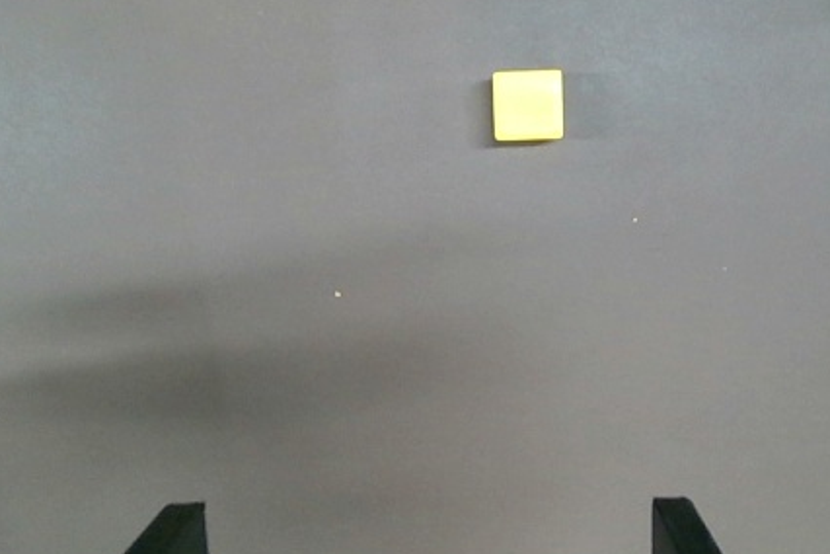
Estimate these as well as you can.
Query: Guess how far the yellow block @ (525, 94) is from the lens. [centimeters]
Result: 54.5cm.
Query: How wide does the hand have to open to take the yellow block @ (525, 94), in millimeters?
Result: 49mm.
